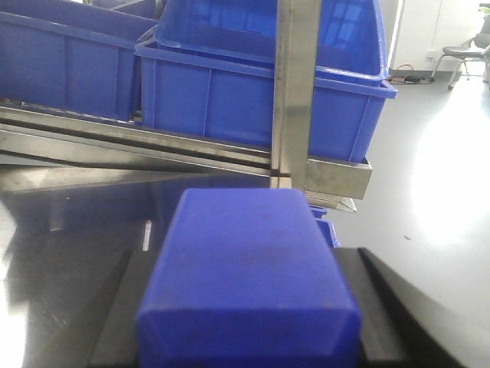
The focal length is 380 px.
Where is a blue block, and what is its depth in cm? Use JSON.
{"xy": [247, 291], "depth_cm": 7.4}
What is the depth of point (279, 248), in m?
0.09
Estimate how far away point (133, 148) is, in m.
0.70
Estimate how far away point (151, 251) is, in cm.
10.5
